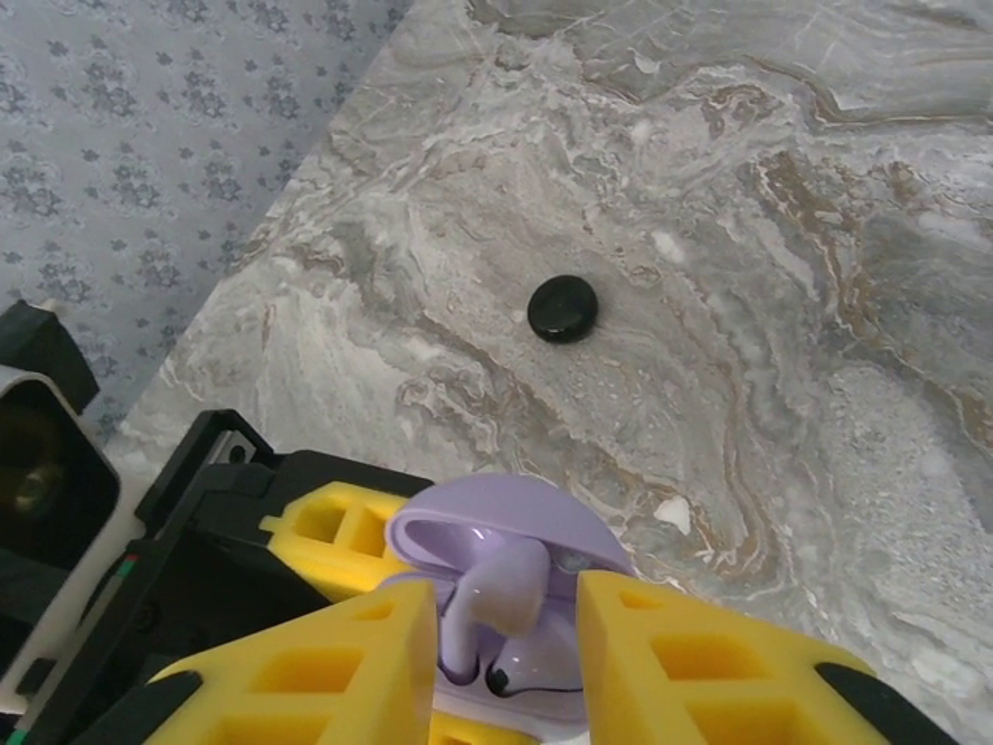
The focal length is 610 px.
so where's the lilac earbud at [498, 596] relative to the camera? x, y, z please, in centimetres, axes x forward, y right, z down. (9.7, 0.0, 3.6)
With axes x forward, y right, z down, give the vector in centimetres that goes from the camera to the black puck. (40.5, 4.4, -4.4)
